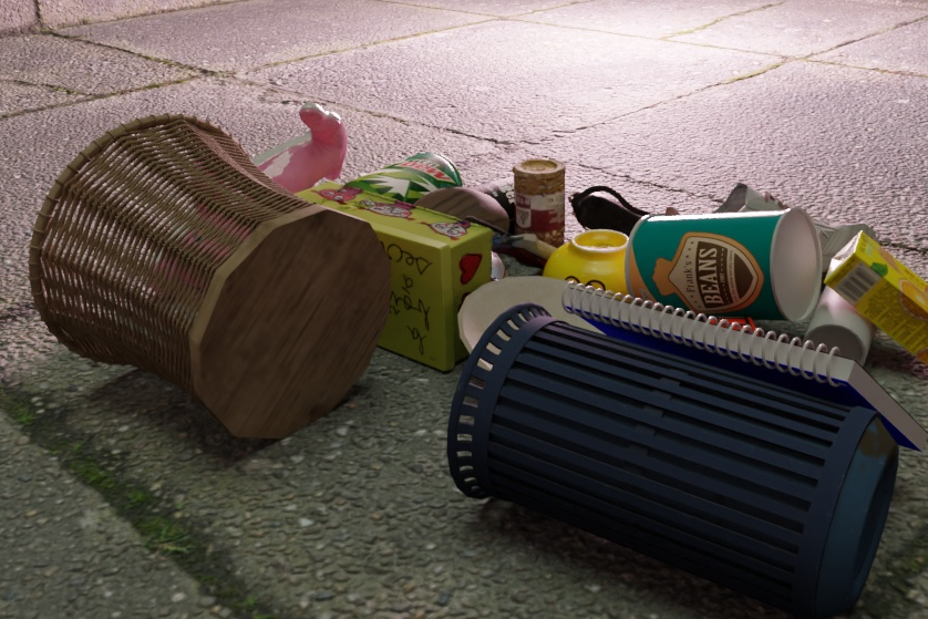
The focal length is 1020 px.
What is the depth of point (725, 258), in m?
0.865
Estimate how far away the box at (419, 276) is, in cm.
94.3
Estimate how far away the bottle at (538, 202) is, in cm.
109.3
